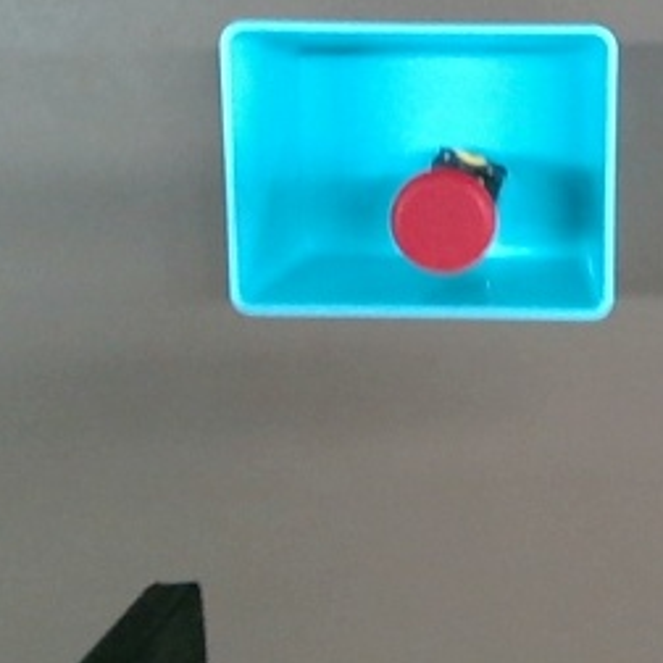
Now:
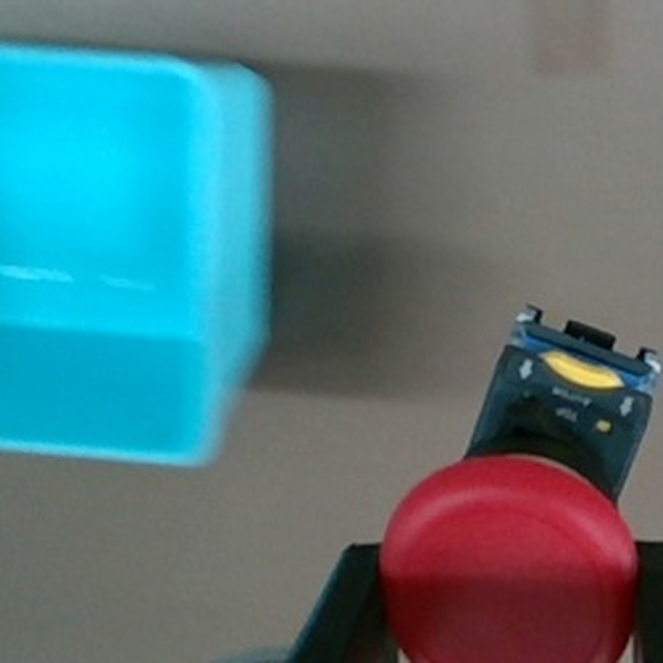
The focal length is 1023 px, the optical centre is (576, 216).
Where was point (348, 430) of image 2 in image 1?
[661, 321]
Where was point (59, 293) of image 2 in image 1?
hidden
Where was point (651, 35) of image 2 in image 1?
out of view
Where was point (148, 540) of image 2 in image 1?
[505, 423]
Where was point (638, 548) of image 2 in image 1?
on the gripper
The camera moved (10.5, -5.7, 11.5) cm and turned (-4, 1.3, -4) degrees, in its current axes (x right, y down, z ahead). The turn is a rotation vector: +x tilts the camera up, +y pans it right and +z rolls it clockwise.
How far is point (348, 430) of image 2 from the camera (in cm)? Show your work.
Same point in image 1: (661, 321)
Lens distortion: small
With the camera's turn undone = (661, 321) rotated by (4, -1.3, 4) degrees = (632, 254)
Shift in x = 632 - 348 = 284 px
Pixels from centre = 632 - 576 = 56 px
Depth = (focal length * move right - pixels from centre * move ahead) / shift = (1023 * 10.5 - 56 * 11.5) / 284 = (10741.5 - 644) / 284 = 10097.5 / 284 = 35.6 cm
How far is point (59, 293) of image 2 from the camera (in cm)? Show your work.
Same point in image 1: hidden, so can't triangulate
Depth ≈ 34.8 cm
